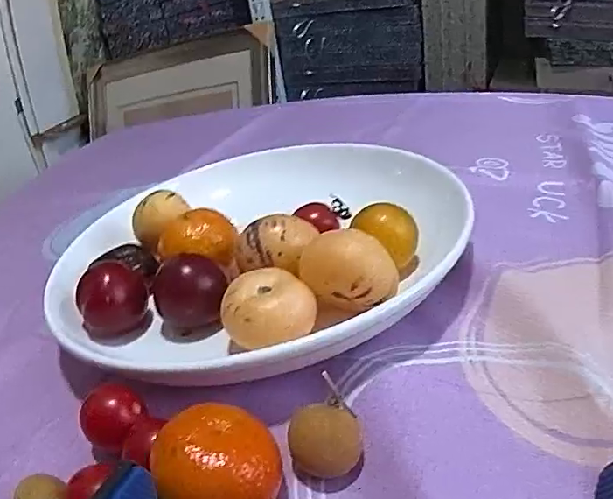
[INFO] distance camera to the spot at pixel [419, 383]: 22.0cm
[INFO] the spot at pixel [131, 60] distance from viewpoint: 151.3cm
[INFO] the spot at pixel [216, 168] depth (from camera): 42.2cm
